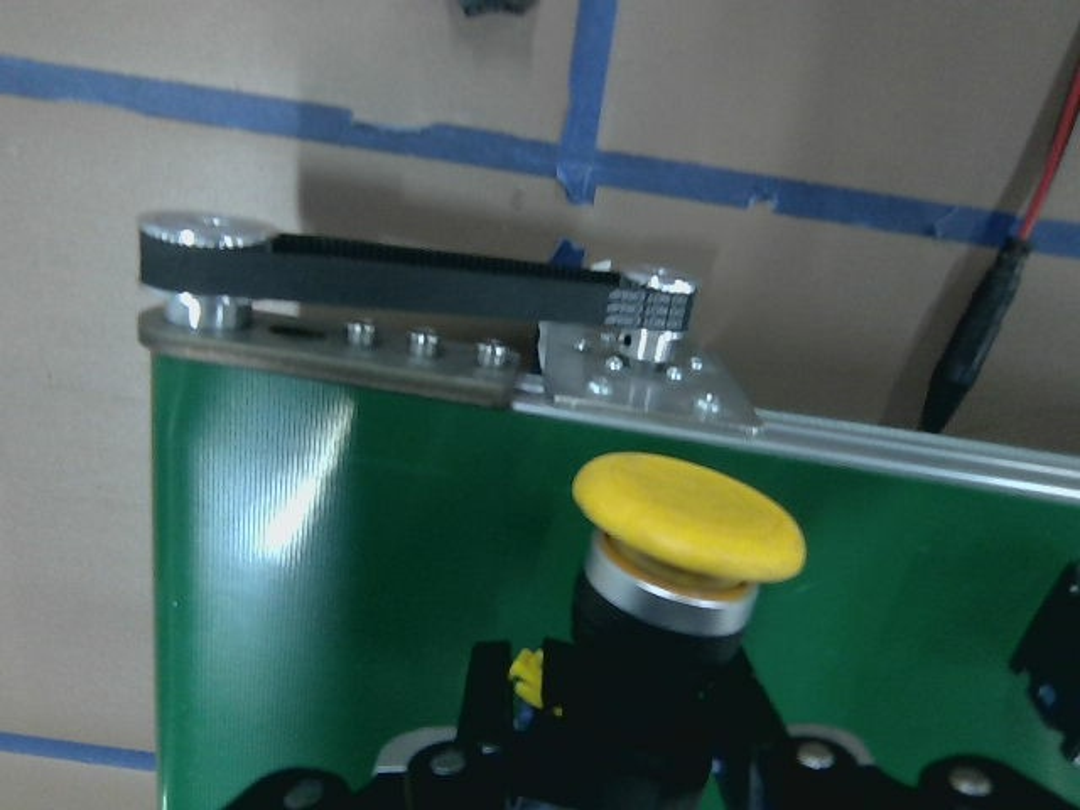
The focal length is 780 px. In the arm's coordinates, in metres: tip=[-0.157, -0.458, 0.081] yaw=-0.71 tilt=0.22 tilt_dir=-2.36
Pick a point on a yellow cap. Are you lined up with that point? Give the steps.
Yellow cap: at (692, 518)
Going straight down, the gripper lands at: (605, 688)
Gap right in the picture: about 0.015 m
Gap up in the picture: about 0.044 m
Picture right, in the arm's axes = (cos(yaw), sin(yaw)) = (cos(-0.71), sin(-0.71)) = (0.758, -0.652)
Picture up, in the arm's axes = (-sin(yaw), cos(yaw)) = (0.652, 0.758)
Move = gap right * picture right + gap up * picture up = 0.015 * (0.758, -0.652) + 0.044 * (0.652, 0.758) = (0.040, 0.024) m
Goal = tip + move = (-0.157, -0.458) + (0.040, 0.024) = (-0.117, -0.434) m
Length of the move = sqrt(0.040^2 + 0.024^2) = 0.047 m
Lined up (within 0.02 m)? 0.047 >= 0.02, so no
